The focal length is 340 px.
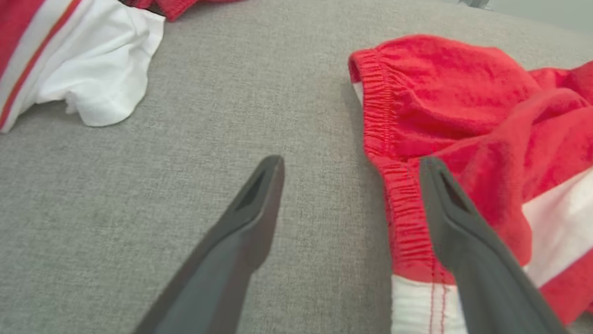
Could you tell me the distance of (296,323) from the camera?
150 millimetres

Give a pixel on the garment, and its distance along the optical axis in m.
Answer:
[543,187], 0.129 m

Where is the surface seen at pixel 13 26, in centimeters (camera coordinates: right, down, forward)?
(-13.7, -6.8, 17.2)

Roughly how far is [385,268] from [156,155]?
0.133m

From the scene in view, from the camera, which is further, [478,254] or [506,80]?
[506,80]

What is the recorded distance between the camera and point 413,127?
18.6 cm

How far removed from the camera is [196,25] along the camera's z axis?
265 mm

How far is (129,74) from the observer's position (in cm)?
20.7

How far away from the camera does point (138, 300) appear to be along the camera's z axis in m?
0.153

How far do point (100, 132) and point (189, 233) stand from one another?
8.2cm

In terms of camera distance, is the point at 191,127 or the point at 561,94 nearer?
the point at 561,94

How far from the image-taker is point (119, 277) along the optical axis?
0.516ft

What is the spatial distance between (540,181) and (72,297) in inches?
7.90

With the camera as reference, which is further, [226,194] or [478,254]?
[226,194]

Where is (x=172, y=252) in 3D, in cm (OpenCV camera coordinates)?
(-5.6, 3.8, 16.4)

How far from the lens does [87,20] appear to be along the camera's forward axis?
0.638 ft

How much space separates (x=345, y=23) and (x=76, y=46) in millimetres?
197

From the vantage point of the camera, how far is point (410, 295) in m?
0.113
